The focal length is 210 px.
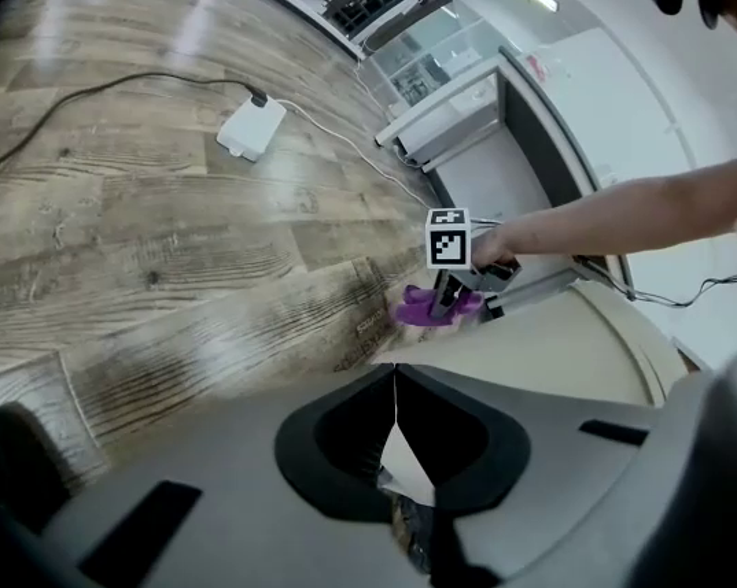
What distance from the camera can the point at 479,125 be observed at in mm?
1009

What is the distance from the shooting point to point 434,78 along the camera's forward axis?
2353 millimetres

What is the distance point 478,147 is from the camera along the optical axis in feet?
3.795

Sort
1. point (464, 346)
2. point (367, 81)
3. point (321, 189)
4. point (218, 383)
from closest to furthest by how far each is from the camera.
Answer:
point (218, 383), point (464, 346), point (321, 189), point (367, 81)

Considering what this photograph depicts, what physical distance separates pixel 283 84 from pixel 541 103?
0.952 meters

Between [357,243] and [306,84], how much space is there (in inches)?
27.55

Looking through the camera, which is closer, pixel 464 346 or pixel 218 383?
pixel 218 383

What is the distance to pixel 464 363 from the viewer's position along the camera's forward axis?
0.240 m

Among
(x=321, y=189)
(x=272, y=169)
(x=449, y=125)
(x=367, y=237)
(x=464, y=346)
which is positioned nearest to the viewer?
(x=464, y=346)

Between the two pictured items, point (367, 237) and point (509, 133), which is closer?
point (367, 237)

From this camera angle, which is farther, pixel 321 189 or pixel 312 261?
pixel 321 189

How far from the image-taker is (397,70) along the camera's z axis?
8.484 ft

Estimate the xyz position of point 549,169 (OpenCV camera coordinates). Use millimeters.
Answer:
(909, -607, 697)

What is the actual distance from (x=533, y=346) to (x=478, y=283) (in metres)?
0.132

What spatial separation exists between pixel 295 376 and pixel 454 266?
10.96 inches

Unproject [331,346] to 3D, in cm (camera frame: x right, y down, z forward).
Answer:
(-6.3, 8.8, 35.2)

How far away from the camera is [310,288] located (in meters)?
0.357

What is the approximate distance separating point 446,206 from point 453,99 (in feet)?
2.547

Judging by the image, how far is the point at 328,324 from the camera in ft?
1.191

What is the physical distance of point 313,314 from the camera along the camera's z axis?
34.5cm

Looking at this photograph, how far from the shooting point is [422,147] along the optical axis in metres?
1.133

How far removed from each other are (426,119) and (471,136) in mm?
381

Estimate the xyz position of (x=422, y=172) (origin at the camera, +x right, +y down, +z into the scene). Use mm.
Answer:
(398, -929, 1378)
